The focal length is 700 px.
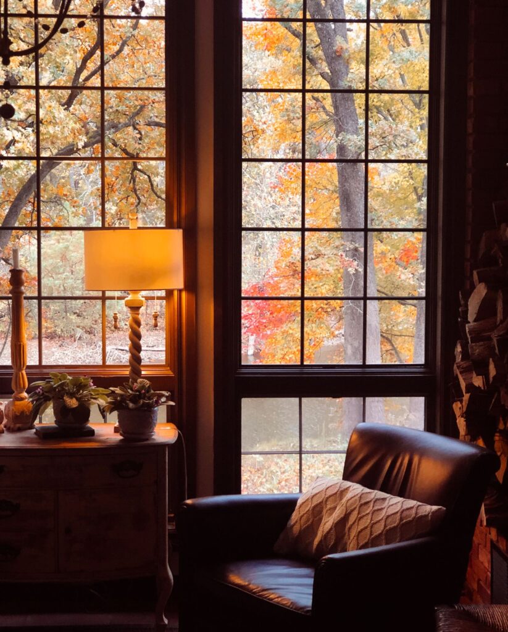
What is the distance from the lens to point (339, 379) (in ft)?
12.0

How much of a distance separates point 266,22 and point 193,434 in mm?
2148

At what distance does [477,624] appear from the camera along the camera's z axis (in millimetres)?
1827

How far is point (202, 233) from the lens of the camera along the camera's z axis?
363 cm

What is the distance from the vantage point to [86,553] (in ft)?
10.0

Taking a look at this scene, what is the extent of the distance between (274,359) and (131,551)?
3.90 ft

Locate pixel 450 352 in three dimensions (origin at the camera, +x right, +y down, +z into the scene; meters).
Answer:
(1.01, 0.19, 3.61)

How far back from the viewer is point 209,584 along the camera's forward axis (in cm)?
268

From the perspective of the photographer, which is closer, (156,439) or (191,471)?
(156,439)

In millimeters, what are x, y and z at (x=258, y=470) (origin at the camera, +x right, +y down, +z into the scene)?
(26, 811, 3697)

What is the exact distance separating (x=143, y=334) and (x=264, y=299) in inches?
26.0

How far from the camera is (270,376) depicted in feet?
12.0

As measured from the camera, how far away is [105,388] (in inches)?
143

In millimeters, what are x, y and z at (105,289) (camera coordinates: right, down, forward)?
(-672, -121, 3184)

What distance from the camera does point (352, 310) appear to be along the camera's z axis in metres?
3.67

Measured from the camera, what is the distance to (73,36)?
3.56 meters

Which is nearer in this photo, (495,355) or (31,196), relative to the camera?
(495,355)

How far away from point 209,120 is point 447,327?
1.61 m

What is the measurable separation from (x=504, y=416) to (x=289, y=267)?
4.27 ft

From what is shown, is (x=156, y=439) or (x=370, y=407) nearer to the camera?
(x=156, y=439)

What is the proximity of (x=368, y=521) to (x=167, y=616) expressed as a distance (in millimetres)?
1309
